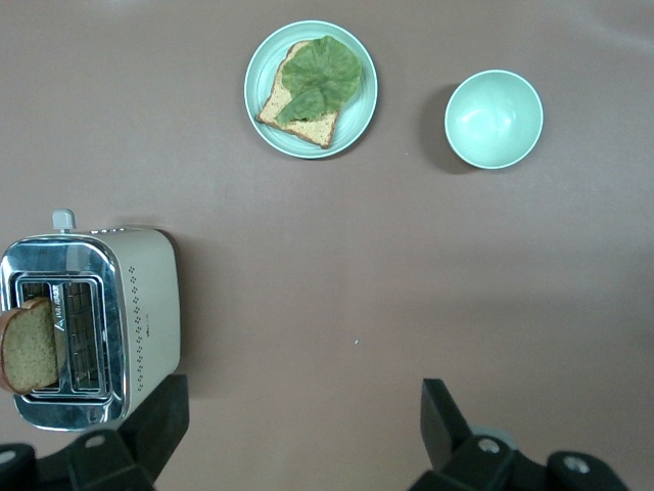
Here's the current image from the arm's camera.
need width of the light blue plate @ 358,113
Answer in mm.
199 mm.
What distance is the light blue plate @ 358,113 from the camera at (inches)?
23.5 in.
